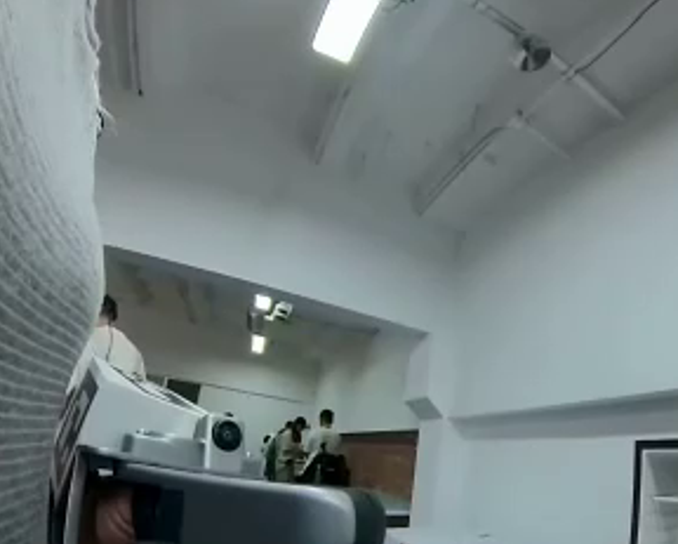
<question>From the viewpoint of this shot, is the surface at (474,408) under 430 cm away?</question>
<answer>Yes</answer>
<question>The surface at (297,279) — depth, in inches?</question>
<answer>~107.5 in</answer>
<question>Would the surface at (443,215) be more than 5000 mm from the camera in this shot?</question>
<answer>No</answer>
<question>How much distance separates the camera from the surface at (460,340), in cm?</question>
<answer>~264.6 cm</answer>
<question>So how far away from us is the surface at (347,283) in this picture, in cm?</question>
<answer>~280.8 cm</answer>
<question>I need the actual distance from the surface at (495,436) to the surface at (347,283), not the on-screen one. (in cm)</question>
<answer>~157.4 cm</answer>
